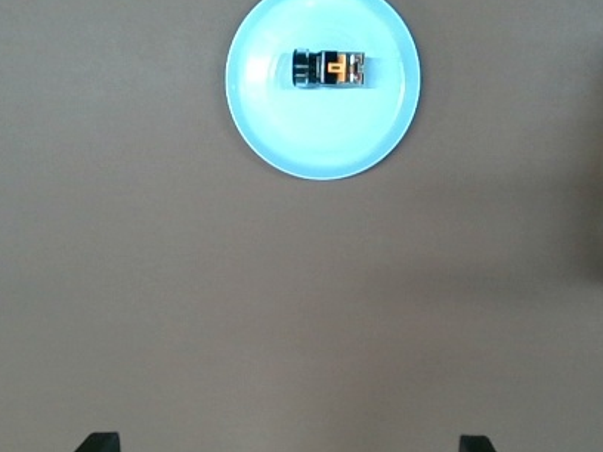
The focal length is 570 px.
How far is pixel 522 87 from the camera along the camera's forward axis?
0.557m

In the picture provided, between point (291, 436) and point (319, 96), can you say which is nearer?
point (319, 96)

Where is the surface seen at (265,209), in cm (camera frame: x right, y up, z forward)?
(-3.7, 1.7, 59.6)

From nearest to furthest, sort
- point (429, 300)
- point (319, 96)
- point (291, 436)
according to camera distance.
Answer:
point (319, 96)
point (429, 300)
point (291, 436)

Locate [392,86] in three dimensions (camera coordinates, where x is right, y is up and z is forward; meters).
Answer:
(0.089, 0.135, 0.558)

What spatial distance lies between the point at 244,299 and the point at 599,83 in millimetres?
419

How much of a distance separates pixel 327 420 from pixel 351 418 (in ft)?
0.088

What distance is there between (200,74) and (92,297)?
0.869 feet

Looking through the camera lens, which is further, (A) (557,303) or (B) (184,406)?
(B) (184,406)

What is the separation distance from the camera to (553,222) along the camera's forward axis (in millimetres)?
579

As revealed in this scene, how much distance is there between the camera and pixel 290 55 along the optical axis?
56.0cm

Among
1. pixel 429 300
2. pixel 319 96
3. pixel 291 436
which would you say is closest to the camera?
pixel 319 96

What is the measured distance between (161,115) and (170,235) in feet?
0.402

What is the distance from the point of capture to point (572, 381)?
610 millimetres

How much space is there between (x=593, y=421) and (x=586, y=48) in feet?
1.317

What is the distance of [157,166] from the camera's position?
1.950 ft

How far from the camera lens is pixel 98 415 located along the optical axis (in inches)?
25.71

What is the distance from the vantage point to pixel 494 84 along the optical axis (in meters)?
0.558

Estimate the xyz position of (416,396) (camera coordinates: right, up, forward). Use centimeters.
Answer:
(12.8, -19.0, 62.5)

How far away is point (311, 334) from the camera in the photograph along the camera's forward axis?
61.9 centimetres

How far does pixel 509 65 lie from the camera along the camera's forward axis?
55.4 cm

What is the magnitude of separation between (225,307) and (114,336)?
129 mm

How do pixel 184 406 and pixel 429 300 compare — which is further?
pixel 184 406
